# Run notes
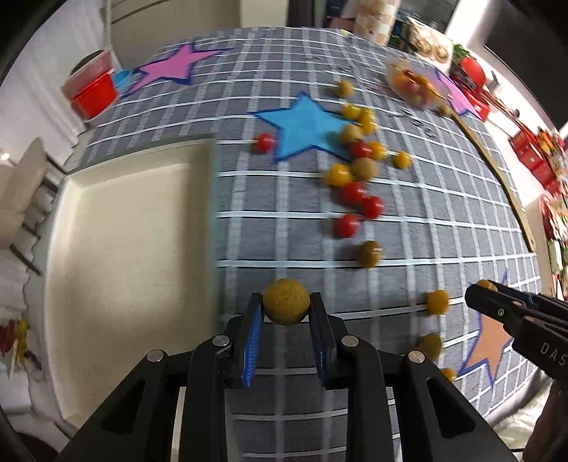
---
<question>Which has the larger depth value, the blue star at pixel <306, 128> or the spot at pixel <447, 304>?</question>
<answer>The blue star at pixel <306, 128></answer>
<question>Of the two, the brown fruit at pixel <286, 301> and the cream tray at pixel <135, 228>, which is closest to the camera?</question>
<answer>The brown fruit</answer>
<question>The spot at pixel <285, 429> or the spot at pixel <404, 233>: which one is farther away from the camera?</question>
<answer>The spot at pixel <404, 233></answer>
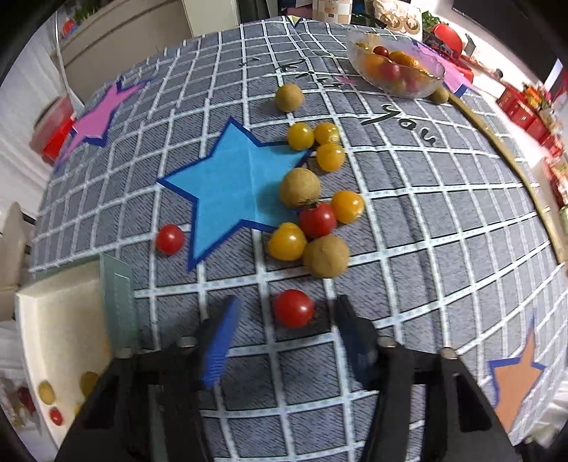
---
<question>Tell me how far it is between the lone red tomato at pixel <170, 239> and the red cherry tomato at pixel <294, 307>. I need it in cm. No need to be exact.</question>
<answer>Around 9 cm</answer>
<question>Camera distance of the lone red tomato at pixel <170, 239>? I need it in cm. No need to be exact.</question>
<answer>Around 13 cm</answer>
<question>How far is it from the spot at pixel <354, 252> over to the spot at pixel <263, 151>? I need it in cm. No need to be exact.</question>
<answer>Around 10 cm</answer>
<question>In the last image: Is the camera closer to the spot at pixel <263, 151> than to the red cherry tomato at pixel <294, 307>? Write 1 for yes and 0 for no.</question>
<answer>0</answer>
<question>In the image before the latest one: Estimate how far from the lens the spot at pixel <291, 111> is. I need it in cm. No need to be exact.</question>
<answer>Around 23 cm</answer>
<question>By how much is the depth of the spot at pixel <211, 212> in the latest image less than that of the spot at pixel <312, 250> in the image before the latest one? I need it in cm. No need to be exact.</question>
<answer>3 cm</answer>
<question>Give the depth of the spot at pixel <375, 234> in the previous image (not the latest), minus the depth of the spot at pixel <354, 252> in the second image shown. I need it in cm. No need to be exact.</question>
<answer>5 cm</answer>
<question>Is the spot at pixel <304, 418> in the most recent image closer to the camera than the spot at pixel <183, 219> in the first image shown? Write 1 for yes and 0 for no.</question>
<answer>1</answer>
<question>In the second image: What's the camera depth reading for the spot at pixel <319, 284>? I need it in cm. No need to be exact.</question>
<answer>Around 13 cm</answer>
